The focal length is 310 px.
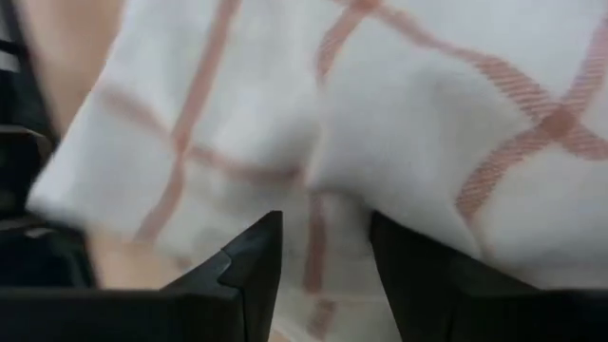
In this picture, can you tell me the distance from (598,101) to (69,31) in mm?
196

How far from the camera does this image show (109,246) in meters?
0.15

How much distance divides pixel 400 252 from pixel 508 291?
3.3 centimetres

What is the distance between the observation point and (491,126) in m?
0.09

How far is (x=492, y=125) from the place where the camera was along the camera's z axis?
0.281 feet

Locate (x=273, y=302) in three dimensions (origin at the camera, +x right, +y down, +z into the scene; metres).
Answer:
(-0.008, 0.038, 0.087)

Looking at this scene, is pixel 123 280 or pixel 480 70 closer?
pixel 480 70

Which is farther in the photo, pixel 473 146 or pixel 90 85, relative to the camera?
pixel 90 85

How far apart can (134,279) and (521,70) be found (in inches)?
6.75

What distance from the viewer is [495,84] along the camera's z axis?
83 mm

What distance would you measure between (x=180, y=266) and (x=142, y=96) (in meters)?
0.08

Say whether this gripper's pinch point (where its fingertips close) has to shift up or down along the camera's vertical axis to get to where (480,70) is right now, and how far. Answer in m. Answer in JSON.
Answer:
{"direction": "up", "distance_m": 0.046}

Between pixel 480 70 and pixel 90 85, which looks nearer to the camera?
pixel 480 70

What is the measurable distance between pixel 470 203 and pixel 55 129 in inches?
7.13

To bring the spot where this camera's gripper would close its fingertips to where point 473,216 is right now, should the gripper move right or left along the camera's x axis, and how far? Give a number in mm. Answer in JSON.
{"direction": "right", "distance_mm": 38}

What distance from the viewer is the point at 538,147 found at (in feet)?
0.27

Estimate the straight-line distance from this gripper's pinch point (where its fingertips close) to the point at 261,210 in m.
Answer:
0.03

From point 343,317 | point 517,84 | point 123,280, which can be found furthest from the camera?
point 123,280

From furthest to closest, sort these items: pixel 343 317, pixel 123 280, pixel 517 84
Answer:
pixel 123 280
pixel 343 317
pixel 517 84

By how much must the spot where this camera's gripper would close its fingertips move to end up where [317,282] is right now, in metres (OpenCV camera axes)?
(-0.005, 0.023, 0.003)

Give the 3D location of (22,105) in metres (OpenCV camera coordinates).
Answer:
(-0.136, -0.030, 0.147)

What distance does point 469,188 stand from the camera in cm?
8.8

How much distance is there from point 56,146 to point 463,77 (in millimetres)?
177

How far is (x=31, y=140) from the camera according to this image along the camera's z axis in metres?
0.14

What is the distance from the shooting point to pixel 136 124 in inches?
5.08

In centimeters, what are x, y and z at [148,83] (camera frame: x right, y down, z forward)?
(-6.3, -3.5, 12.5)

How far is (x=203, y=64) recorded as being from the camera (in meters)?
0.12
